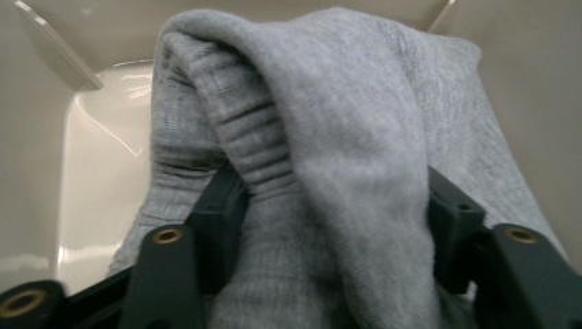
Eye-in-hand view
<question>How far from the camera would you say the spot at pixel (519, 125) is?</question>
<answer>11.7 centimetres</answer>
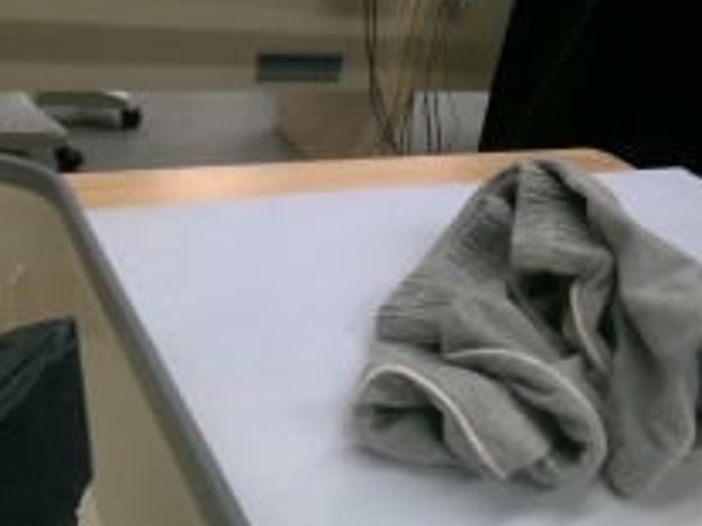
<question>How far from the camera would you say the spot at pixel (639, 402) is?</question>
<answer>31.8 centimetres</answer>
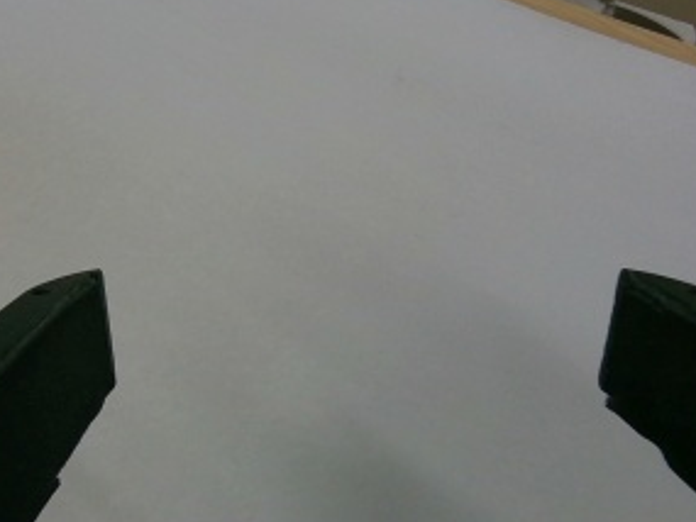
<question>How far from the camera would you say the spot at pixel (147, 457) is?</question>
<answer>13.0 centimetres</answer>
